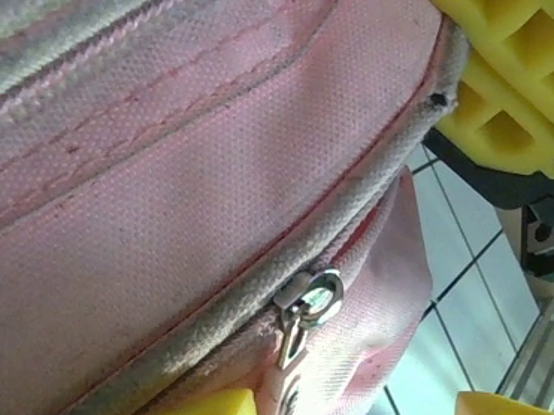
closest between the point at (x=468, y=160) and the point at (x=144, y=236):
the point at (x=144, y=236)
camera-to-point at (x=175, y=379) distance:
8.4 cm
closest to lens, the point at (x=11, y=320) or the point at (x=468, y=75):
the point at (x=11, y=320)
